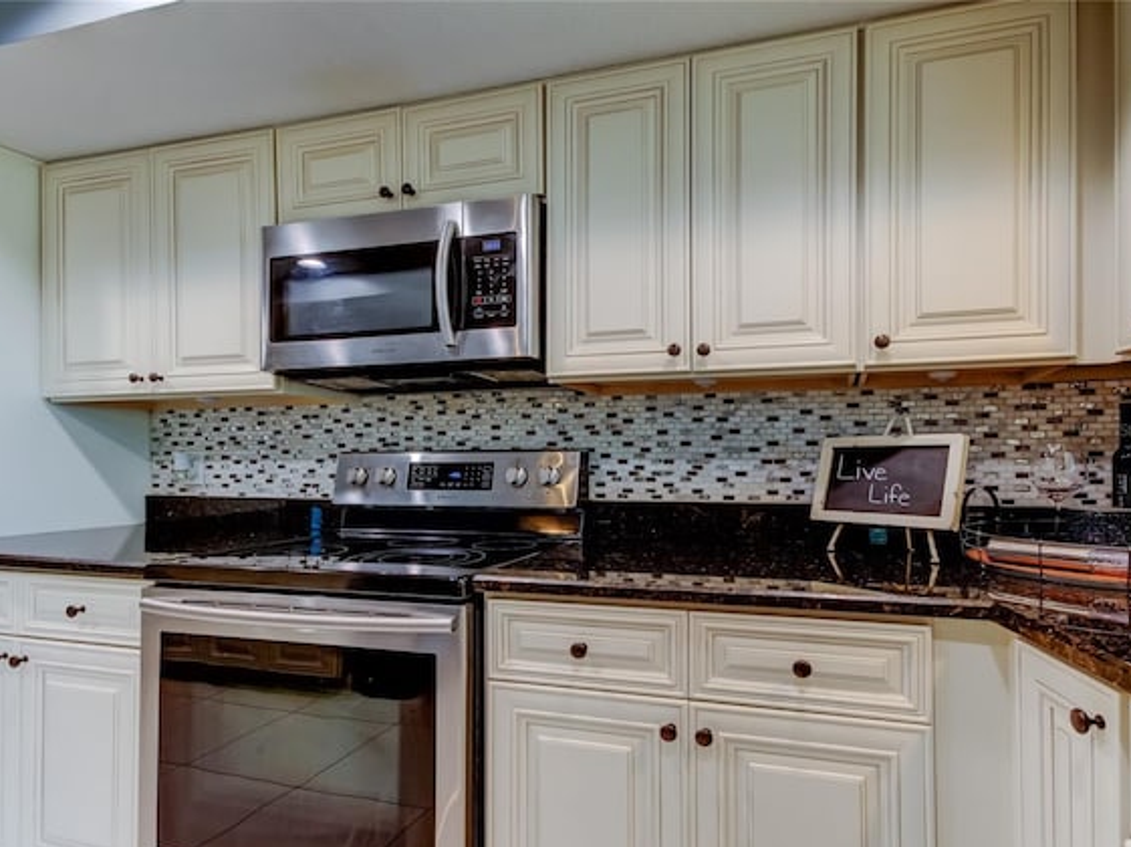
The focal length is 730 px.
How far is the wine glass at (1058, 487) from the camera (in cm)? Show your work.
Opposite edges: (1057, 444), (1057, 529)
True size ≈ 19.9 cm
Apparent size = 529 − 444 = 85 px
Depth = focal length × true size ÷ apparent size = 730 × 19.9 ÷ 85 = 170.9 cm
